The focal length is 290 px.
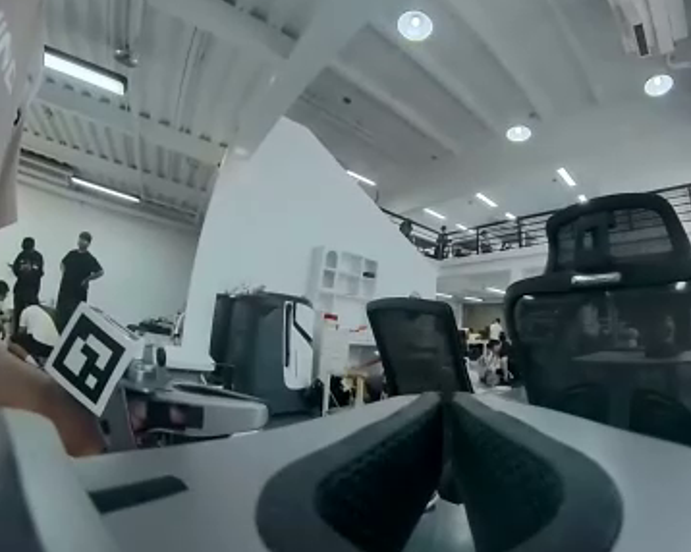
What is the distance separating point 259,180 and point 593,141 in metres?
5.489

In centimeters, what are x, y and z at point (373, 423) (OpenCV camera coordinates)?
(0.7, 4.7, 9.1)

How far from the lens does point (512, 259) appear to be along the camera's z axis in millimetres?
5099

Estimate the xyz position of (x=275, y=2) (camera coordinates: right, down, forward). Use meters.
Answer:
(-0.550, -1.566, 1.385)

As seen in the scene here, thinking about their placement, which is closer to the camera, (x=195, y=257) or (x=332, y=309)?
(x=195, y=257)

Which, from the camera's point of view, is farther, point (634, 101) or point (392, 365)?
point (634, 101)

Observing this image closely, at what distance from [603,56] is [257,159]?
5.098m

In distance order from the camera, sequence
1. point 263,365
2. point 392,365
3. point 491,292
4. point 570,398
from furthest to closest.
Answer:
point 491,292 > point 263,365 > point 392,365 > point 570,398

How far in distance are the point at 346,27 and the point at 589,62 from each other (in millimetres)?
4319

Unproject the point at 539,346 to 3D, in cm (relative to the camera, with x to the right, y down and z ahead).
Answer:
(42.1, 17.2, 54.9)

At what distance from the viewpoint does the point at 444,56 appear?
3.650 m

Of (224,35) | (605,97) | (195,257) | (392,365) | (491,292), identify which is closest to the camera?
(392,365)

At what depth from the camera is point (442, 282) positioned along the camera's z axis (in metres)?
6.031

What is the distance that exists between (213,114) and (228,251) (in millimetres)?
1306

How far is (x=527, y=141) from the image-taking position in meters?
4.650

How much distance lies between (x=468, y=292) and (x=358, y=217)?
2968mm

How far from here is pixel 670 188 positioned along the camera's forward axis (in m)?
2.582

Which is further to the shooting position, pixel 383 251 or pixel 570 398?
pixel 383 251

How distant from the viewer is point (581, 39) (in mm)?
2398

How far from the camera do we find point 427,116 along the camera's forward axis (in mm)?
4948

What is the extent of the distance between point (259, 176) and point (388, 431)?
11.626ft

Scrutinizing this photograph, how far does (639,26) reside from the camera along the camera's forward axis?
147.9 centimetres

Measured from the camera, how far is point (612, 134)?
10.709 ft
